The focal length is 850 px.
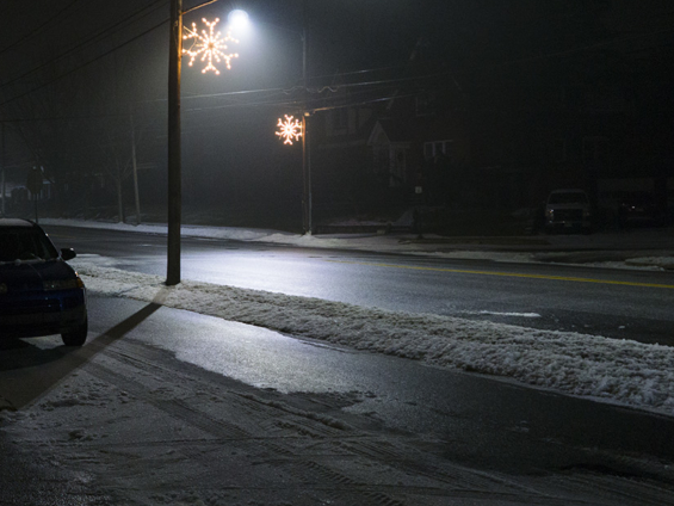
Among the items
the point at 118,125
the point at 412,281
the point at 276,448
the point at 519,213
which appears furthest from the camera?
the point at 118,125

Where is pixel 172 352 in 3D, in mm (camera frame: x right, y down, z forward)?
(-2050, 1241, 10498)

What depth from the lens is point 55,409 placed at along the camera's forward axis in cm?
748

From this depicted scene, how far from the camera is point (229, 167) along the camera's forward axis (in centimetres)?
6753

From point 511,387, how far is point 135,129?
56.4 metres

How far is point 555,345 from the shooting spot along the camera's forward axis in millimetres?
10349

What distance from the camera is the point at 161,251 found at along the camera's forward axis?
31066 millimetres

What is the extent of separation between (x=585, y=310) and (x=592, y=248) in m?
17.4

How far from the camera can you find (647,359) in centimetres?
953

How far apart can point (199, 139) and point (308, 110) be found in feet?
123

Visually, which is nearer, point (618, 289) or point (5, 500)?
point (5, 500)

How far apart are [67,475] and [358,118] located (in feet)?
199

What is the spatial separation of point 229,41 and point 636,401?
16946mm

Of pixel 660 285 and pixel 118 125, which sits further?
pixel 118 125

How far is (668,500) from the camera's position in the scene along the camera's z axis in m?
5.62

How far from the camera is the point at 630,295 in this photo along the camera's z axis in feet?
54.1

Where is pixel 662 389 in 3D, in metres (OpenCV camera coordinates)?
(2.98, 1.26, 8.37)

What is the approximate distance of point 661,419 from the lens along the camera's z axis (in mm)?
7582

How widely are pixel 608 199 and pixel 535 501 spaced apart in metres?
47.6

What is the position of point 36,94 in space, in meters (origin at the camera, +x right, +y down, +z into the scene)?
(-23.52, -12.40, 64.33)

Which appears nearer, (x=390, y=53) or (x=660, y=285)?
(x=660, y=285)

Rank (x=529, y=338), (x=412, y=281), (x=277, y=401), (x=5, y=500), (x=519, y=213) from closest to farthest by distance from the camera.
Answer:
(x=5, y=500) < (x=277, y=401) < (x=529, y=338) < (x=412, y=281) < (x=519, y=213)

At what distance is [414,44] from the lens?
6240 cm
